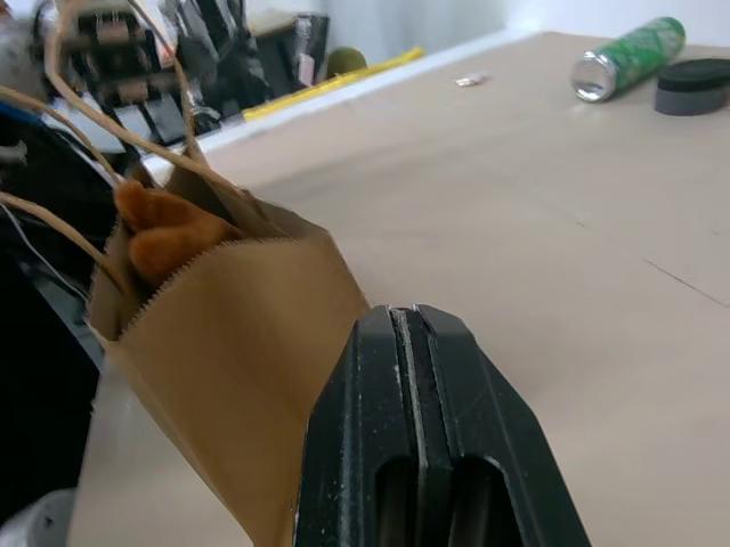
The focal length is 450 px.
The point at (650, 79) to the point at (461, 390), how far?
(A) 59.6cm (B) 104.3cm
(A) 59.6cm
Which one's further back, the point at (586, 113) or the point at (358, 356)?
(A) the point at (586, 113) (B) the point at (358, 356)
(A) the point at (586, 113)
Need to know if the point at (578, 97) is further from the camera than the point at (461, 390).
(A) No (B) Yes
(B) Yes
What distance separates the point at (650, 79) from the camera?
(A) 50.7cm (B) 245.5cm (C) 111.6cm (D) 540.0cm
(A) 50.7cm
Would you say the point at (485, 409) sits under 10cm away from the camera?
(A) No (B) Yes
(B) Yes
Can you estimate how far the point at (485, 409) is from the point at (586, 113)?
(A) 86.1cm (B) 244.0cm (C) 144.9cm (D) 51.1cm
(D) 51.1cm
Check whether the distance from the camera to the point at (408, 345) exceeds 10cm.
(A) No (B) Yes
(A) No
